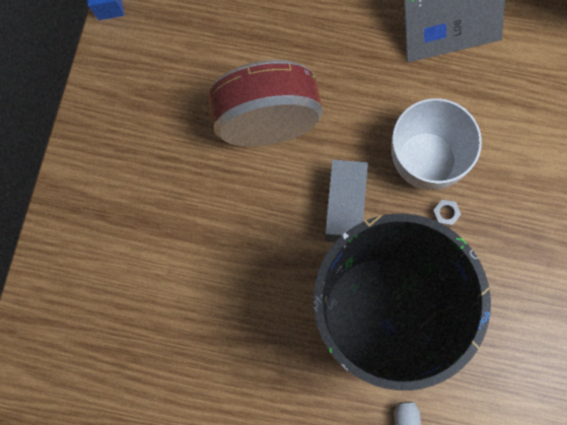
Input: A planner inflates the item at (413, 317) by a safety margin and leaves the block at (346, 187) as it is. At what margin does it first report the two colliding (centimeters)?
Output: 0.9
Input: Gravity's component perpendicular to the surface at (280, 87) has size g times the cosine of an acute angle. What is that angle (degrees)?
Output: 18
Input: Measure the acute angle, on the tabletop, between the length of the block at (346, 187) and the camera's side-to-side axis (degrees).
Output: 84
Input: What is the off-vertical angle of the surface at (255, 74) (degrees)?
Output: 87
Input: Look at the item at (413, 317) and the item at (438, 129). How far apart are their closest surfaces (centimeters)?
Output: 5.0
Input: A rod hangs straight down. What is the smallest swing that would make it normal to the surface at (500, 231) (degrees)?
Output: 0
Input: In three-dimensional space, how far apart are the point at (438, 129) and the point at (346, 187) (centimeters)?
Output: 9.8
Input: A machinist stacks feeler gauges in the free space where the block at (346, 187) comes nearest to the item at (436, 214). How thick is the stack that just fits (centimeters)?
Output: 5.7
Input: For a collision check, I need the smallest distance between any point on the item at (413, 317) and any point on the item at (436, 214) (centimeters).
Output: 3.8
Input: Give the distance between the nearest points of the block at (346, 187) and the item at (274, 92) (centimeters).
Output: 3.2
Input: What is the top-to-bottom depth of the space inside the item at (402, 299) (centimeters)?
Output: 12.8
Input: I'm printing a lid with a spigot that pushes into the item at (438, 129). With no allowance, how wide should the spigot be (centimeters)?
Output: 6.4
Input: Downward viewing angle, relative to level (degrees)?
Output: 76
